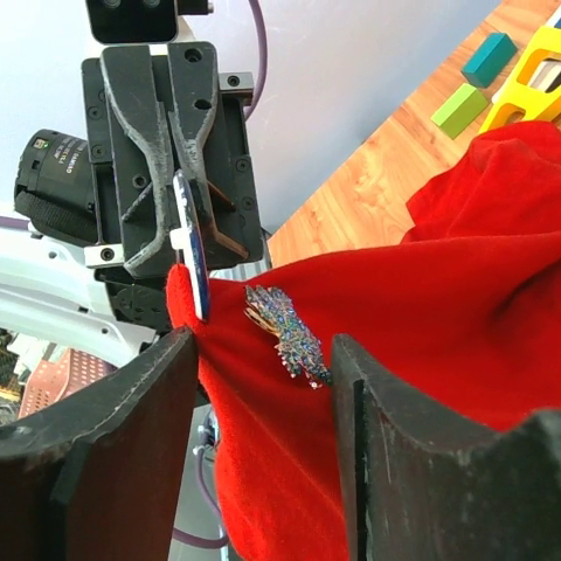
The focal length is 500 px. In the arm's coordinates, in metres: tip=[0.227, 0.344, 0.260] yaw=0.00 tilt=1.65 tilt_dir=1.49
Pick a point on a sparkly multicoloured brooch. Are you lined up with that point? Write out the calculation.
Sparkly multicoloured brooch: pixel (288, 331)
Spot straight below the gripper: (288, 354)
Offset right in the image ≈ -0.001 m
Offset up in the image ≈ 0.010 m
Image right, in the arm's axes = (cos(yaw), sin(yaw)) = (cos(0.00), sin(0.00)) = (1.000, 0.000)
Image up, in the arm's axes = (-sin(yaw), cos(yaw)) = (0.000, 1.000)
Move = offset right × image right + offset up × image up = -0.001 × (1.000, 0.000) + 0.010 × (0.000, 1.000) = (-0.001, 0.010) m
Goal = tip + move = (0.227, 0.344) + (-0.001, 0.010) = (0.226, 0.354) m
Length of the move = √((-0.001)² + 0.010²) = 0.010 m
Lined up (within 0.02 m)? 0.010 < 0.02, so yes
